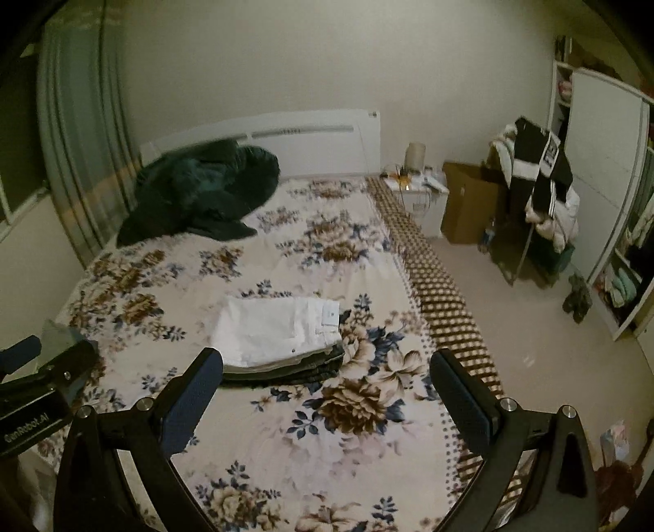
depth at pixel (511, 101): 1.3 meters
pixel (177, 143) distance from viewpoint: 1.5 meters
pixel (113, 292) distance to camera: 0.8 meters
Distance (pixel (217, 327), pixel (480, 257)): 1.9 meters
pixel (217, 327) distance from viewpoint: 0.6 meters
